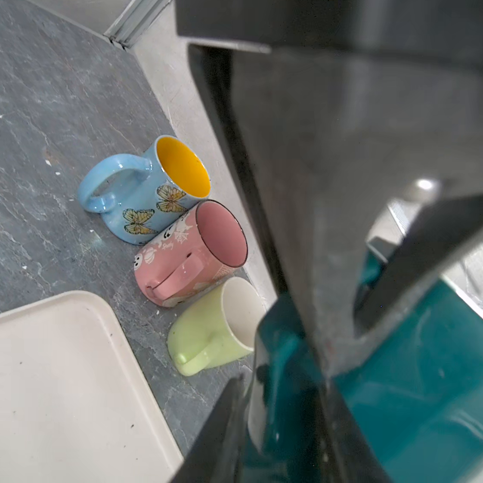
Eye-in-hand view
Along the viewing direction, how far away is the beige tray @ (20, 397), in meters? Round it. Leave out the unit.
0.22

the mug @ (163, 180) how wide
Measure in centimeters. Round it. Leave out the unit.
9

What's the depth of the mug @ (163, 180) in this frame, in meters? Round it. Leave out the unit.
0.31

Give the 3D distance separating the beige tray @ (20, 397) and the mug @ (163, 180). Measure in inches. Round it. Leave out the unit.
8

